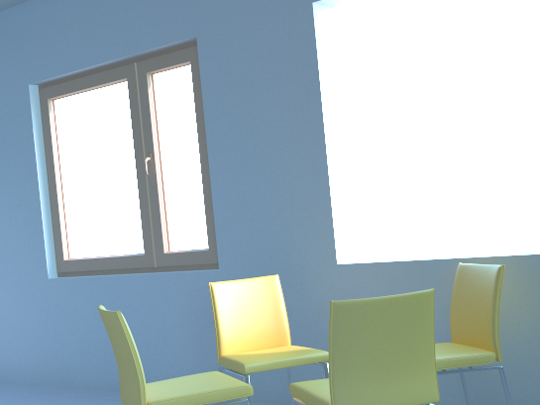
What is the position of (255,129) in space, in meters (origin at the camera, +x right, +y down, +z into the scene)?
(-0.08, -0.37, 4.53)

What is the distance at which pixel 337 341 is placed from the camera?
8.84ft

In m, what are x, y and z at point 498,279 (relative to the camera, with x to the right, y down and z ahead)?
(0.88, 0.30, 3.43)

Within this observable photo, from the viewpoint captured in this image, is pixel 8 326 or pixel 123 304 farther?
pixel 8 326

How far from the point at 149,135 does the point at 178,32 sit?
0.63 metres

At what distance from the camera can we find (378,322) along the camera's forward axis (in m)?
2.71

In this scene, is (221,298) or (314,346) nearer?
(221,298)

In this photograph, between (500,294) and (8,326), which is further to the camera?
(8,326)

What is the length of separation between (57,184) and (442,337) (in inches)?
110

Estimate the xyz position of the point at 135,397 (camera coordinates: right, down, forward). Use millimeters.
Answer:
(-471, 683, 3027)

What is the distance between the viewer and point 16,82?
5.72m

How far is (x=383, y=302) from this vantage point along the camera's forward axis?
2693 mm

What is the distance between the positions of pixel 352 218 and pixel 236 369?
111cm

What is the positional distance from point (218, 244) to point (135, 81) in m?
1.13

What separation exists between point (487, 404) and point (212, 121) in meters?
2.01

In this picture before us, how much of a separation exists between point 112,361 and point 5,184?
1.48m

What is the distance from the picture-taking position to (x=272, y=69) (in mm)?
4447

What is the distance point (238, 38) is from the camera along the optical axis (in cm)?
458

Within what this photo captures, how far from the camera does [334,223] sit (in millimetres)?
4277

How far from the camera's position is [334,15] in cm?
443

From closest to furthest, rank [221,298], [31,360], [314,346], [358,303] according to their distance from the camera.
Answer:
[358,303]
[221,298]
[314,346]
[31,360]

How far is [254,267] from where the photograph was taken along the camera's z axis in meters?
4.58

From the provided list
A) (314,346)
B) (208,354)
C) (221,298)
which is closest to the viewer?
(221,298)
